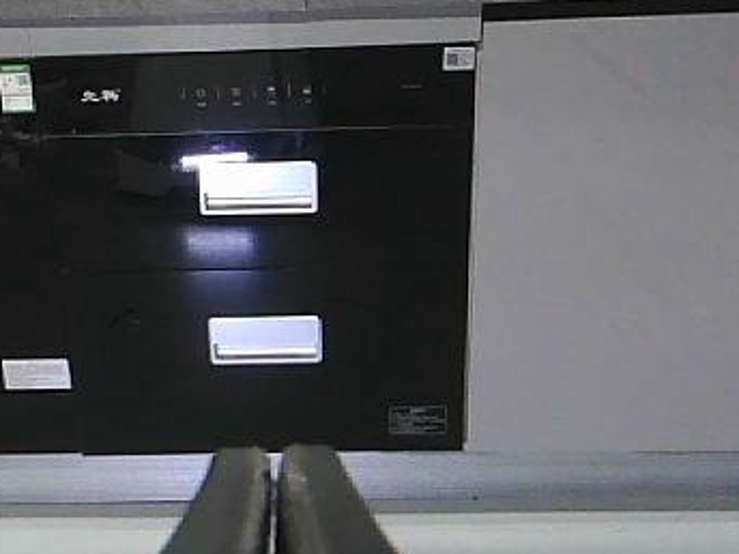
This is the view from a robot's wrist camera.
> If you measured from the camera, would the surface at column 583, row 497 or the surface at column 24, row 129 be closer?
The surface at column 24, row 129.
> If you measured straight from the surface at column 325, row 421 to the surface at column 531, row 119 with a ruler, what would you get (meters)?
0.55 m.
> Estimate how far from the lens the surface at column 325, row 441 is. Measure in meters.
1.63 m.
> I want to know how far the surface at column 325, row 441 is from the surface at column 617, row 260. Measure in meters.
0.51 m.
> Depth to the surface at column 617, row 260, please. Measure in meters.
1.52 m.
